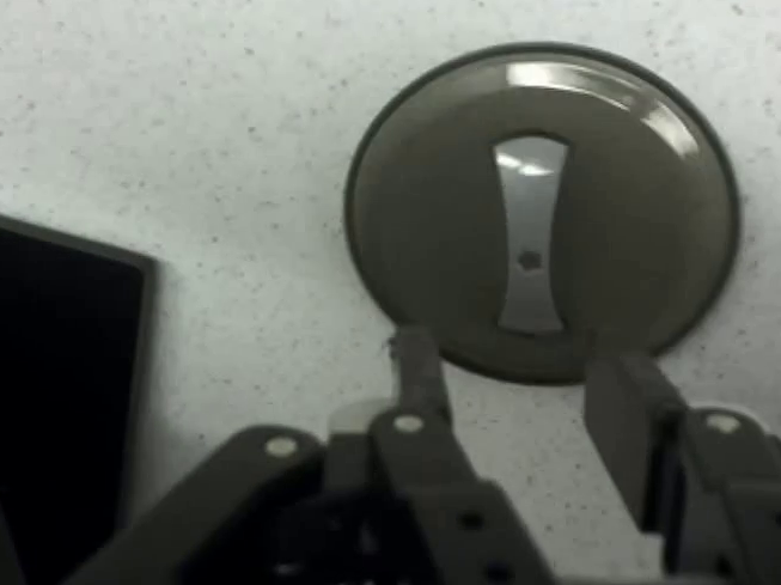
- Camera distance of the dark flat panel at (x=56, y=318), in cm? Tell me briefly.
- The dark flat panel at (x=56, y=318) sits 29.7 cm from the camera.
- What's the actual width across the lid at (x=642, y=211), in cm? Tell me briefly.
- The span of the lid at (x=642, y=211) from edge to edge is 11.7 cm.
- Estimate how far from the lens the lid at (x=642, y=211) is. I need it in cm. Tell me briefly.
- The distance from the camera to the lid at (x=642, y=211) is 26.0 cm.
